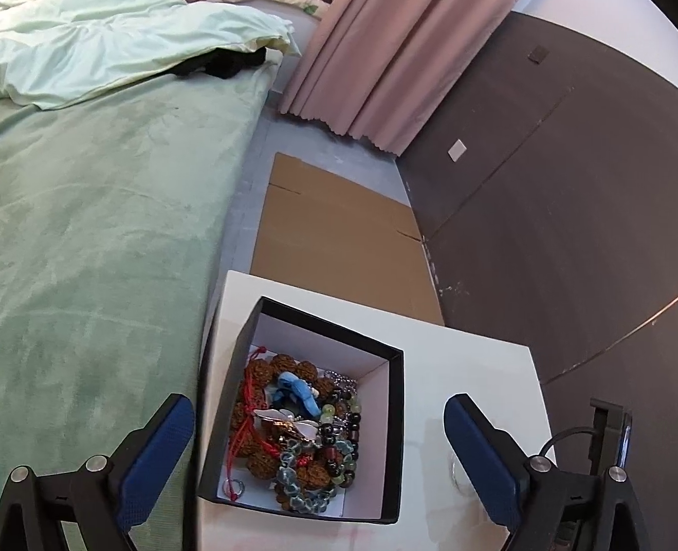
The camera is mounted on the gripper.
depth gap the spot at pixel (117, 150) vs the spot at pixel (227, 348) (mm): 59
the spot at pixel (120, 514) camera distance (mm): 44
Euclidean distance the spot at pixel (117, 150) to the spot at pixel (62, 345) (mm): 232
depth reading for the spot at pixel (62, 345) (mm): 145
